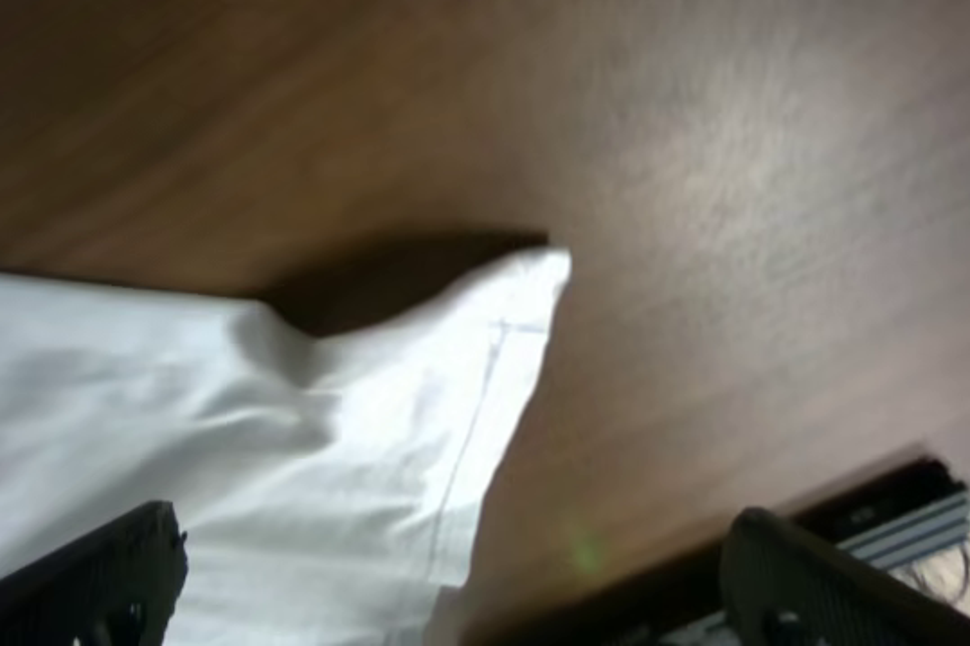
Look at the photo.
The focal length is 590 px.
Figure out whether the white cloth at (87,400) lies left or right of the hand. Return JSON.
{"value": "left"}
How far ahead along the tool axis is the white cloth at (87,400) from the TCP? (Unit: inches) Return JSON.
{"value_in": 4.1}
